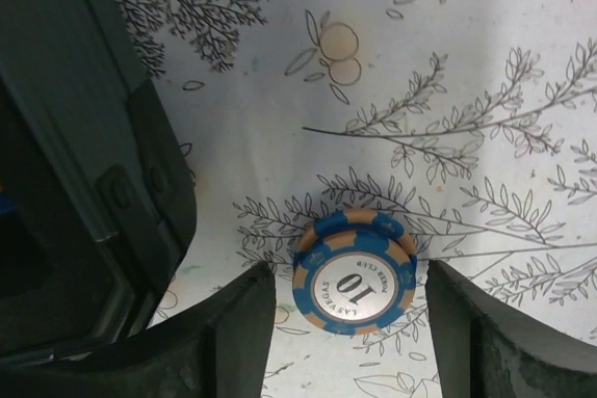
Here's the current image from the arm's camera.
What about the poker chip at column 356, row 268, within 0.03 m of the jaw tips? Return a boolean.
True
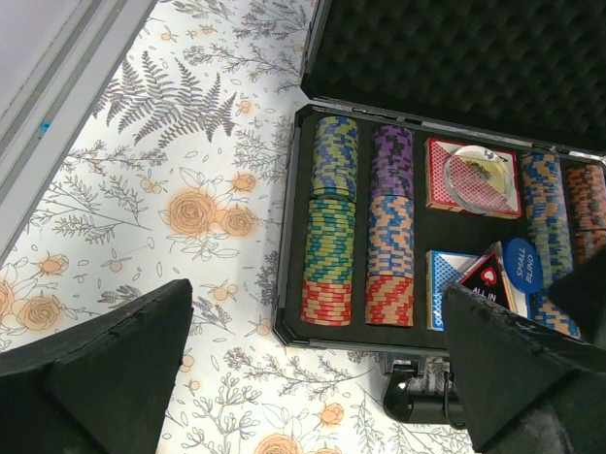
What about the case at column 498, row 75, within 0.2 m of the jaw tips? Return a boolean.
False
